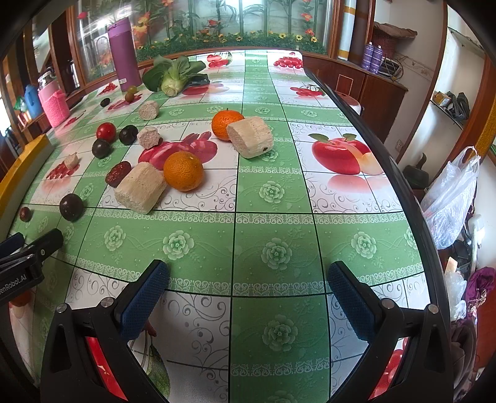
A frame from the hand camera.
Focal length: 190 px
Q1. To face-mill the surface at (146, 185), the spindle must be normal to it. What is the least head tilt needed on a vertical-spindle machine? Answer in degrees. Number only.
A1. 53

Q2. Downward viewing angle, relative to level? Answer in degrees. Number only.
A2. 52

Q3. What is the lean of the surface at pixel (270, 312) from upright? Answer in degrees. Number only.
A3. 90

